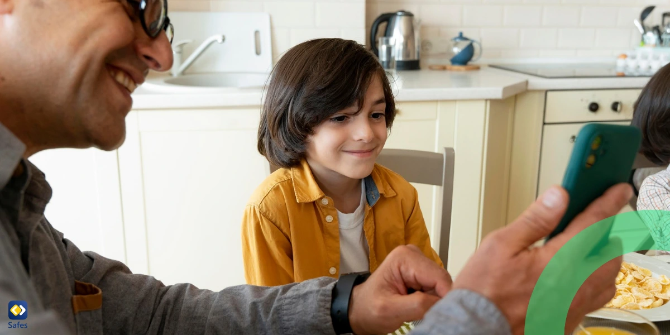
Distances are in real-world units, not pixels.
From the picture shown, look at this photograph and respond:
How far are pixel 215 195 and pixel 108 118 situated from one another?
1.24 metres

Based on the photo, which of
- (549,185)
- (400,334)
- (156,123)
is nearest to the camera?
(400,334)

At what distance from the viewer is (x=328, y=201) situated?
123cm

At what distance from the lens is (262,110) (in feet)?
4.51

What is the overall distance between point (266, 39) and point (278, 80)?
1.09m

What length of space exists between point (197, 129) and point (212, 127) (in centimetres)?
5

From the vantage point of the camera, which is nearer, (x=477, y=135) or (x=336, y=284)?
(x=336, y=284)

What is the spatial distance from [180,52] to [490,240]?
1914mm

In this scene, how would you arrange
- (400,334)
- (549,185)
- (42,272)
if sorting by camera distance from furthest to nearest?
(549,185)
(400,334)
(42,272)

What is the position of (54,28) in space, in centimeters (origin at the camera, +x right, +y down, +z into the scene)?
(-29, -14, 58)

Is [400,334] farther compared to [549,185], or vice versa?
[549,185]

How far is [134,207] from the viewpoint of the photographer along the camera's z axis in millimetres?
1849

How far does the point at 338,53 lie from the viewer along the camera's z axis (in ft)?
3.98

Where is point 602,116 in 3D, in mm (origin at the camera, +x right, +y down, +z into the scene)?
(1016, -192, 2146)

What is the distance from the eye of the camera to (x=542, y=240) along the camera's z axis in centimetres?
57

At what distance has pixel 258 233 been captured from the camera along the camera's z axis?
1157mm

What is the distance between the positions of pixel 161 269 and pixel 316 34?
1.10 metres

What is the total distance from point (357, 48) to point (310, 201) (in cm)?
35

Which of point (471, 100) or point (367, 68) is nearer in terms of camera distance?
point (367, 68)

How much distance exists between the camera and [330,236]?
4.08 ft

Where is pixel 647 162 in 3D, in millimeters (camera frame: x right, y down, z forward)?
(905, -15, 1636)

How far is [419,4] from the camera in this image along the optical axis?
2.56 metres

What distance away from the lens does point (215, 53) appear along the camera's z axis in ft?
7.47
